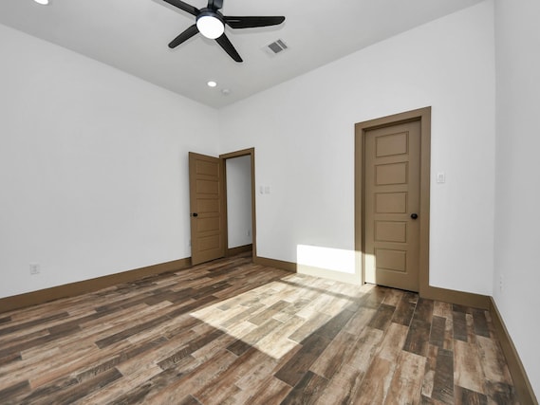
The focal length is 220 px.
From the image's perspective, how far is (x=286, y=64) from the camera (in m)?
3.42

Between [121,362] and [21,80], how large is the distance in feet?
11.3

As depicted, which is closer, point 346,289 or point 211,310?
point 211,310

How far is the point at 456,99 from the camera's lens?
8.36 ft

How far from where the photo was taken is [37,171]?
8.99 feet

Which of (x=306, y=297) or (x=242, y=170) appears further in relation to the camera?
(x=242, y=170)

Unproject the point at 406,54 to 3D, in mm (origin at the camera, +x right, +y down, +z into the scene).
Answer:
(1690, -1839, 2835)

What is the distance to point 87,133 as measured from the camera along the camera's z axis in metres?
3.15

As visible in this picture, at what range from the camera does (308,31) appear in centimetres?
278

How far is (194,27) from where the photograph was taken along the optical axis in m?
2.18

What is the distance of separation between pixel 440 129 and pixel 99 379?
392 cm

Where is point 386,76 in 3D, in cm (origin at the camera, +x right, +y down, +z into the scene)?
(152, -165, 297)

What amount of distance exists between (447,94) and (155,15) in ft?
11.1

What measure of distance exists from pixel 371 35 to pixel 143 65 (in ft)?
10.7

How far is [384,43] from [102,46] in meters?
3.73

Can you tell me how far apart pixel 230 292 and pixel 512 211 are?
2.89m

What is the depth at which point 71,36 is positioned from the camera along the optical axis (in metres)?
2.76

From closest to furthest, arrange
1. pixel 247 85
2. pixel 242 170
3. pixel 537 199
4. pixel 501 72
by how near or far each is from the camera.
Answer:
pixel 537 199, pixel 501 72, pixel 247 85, pixel 242 170

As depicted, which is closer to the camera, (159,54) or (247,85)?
(159,54)

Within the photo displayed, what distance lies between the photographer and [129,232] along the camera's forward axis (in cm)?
357

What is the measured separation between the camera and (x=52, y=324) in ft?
7.33

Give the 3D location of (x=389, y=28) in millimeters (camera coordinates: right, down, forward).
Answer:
(1454, -2122, 2784)

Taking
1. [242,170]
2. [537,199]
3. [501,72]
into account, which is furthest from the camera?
[242,170]
